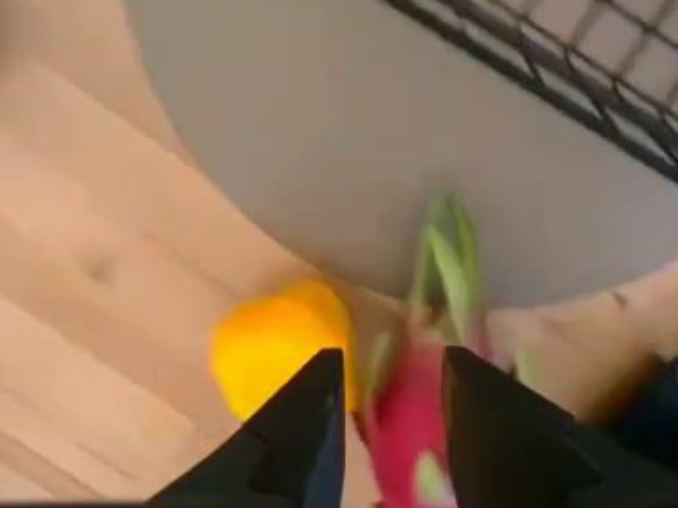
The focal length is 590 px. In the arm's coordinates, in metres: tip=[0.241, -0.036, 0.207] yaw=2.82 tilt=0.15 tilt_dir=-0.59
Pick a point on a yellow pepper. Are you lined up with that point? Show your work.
Yellow pepper: pixel (286, 326)
Spot straight below the gripper: (419, 190)
Gap right in the image ≈ -0.052 m
Gap up in the image ≈ -0.046 m
Image right, in the arm's axes = (cos(yaw), sin(yaw)) = (cos(2.82), sin(2.82)) = (-0.949, 0.316)
Image up, in the arm's axes = (-sin(yaw), cos(yaw)) = (-0.316, -0.949)
Move = gap right × image right + gap up × image up = -0.052 × (-0.949, 0.316) + (-0.046) × (-0.316, -0.949) = (0.064, 0.027) m
New position = tip + move = (0.241, -0.036) + (0.064, 0.027) = (0.305, -0.009) m
Length of the move = √(0.064² + 0.027²) = 0.069 m
Lined up (within 0.02 m)? 0.069 ≥ 0.02, so no
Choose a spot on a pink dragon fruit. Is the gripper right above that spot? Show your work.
Pink dragon fruit: pixel (400, 413)
Spot straight below the gripper: (419, 190)
Gap right in the image ≈ -0.003 m
Gap up in the image ≈ -0.077 m
Image right, in the arm's axes = (cos(yaw), sin(yaw)) = (cos(2.82), sin(2.82)) = (-0.949, 0.316)
Image up, in the arm's axes = (-sin(yaw), cos(yaw)) = (-0.316, -0.949)
Move = gap right × image right + gap up × image up = -0.003 × (-0.949, 0.316) + (-0.077) × (-0.316, -0.949) = (0.027, 0.072) m
New position = tip + move = (0.241, -0.036) + (0.027, 0.072) = (0.268, 0.036) m
Length of the move = √(0.027² + 0.072²) = 0.077 m
Lined up (within 0.02 m)? 0.077 ≥ 0.02, so no
